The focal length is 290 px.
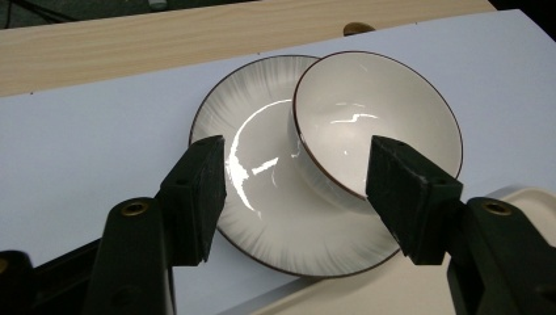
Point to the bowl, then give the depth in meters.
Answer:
[377,118], 0.226 meters

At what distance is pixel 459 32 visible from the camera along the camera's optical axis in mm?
350

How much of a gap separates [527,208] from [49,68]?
46.0cm

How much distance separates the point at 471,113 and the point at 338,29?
0.587 ft

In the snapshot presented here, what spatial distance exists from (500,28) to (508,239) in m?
0.436

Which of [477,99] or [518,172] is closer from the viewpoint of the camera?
[518,172]

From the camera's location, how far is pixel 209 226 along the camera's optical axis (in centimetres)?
8.3

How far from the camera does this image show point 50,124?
22.3 cm

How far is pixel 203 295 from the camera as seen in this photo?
18.8 cm

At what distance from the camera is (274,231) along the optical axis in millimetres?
205

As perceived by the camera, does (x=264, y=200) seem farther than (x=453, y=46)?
No

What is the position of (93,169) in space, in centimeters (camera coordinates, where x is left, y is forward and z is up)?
(13.9, 21.3, -0.9)

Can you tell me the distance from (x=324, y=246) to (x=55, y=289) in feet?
0.552

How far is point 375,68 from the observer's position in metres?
0.209

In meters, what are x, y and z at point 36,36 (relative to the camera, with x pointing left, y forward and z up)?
(0.241, 0.282, 0.121)

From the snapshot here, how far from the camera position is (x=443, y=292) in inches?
8.24

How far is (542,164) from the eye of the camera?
282 millimetres
